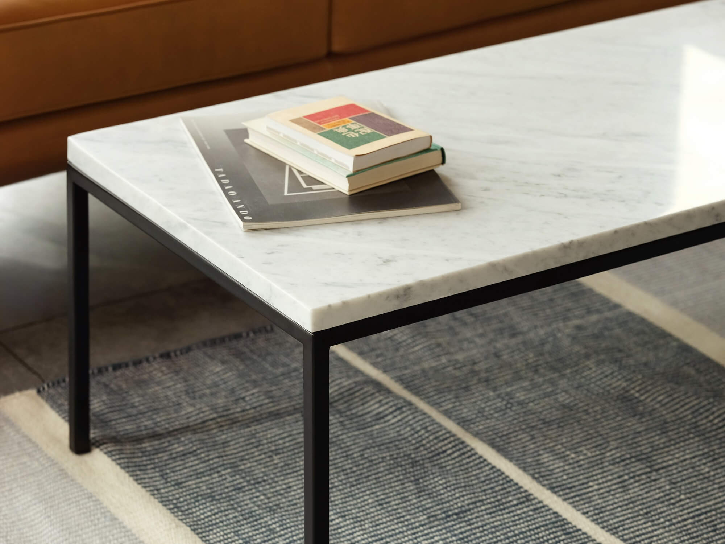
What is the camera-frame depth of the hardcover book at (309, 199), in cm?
224.9
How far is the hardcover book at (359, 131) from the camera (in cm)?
227.7
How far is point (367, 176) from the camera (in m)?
2.276
